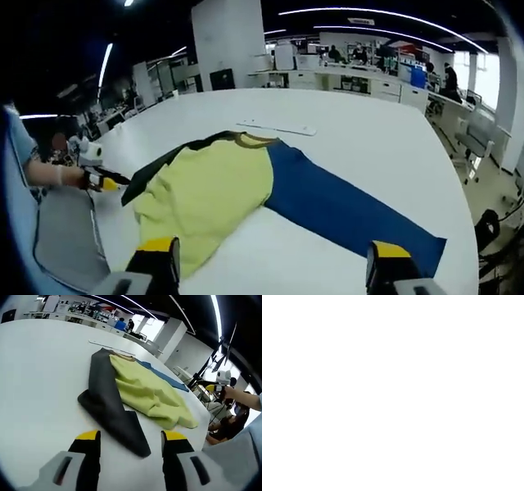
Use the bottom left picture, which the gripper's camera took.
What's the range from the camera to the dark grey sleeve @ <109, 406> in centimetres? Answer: approx. 14.3 cm
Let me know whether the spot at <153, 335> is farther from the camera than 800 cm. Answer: nope
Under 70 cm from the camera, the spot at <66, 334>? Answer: yep
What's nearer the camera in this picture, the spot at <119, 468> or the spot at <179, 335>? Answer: the spot at <119, 468>
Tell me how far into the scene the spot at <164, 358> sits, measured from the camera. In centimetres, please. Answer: approx. 431.1 cm
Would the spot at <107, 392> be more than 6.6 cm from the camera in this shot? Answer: yep
